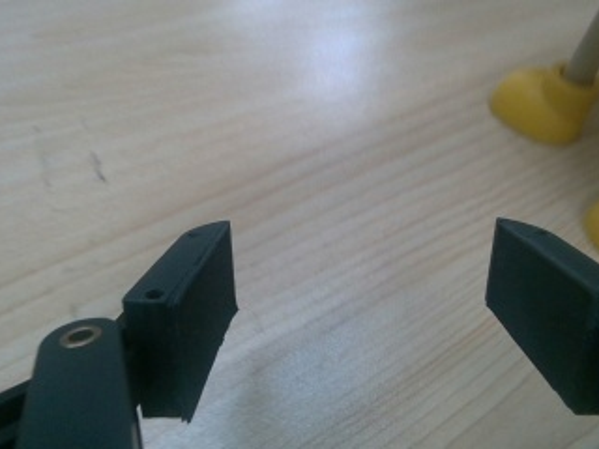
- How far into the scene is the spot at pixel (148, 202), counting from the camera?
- 16.8 cm
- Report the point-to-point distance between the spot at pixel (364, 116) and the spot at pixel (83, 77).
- 14.6 cm
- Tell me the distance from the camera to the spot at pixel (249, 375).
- 13.1 cm
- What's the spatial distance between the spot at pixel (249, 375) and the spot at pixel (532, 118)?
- 17.1 cm
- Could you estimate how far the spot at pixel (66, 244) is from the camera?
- 15.6 cm
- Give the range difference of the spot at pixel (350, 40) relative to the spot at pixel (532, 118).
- 5.1 cm
